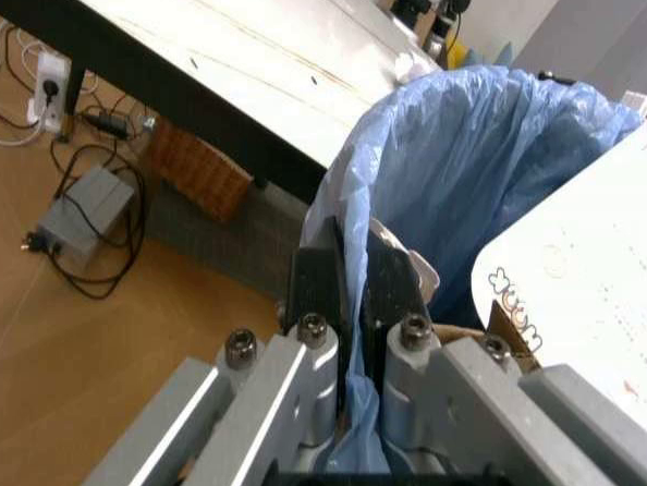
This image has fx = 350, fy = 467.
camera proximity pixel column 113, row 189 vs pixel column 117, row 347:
pixel column 117, row 347
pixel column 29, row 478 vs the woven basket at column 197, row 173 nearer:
pixel column 29, row 478
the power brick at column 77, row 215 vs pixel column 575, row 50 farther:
pixel column 575, row 50
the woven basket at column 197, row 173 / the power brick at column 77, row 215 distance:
32.4cm
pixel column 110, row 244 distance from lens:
98.6cm
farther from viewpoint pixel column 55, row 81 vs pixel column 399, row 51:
pixel column 55, row 81
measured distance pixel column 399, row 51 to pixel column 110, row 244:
86.8cm
